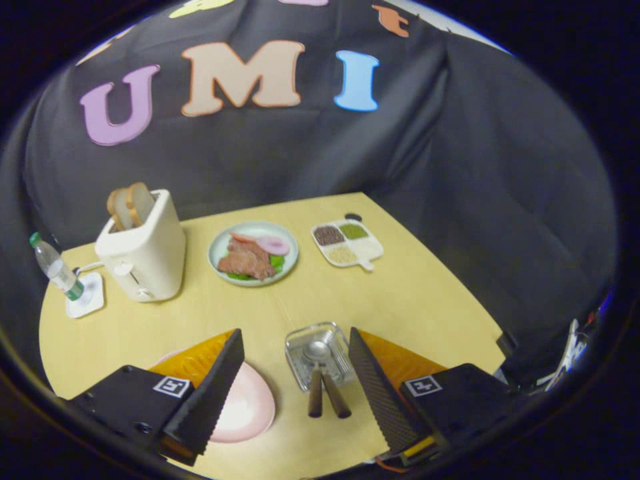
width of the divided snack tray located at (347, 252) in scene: 17.8 cm
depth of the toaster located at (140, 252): 26.8 cm
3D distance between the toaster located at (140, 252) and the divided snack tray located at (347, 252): 42.4 cm
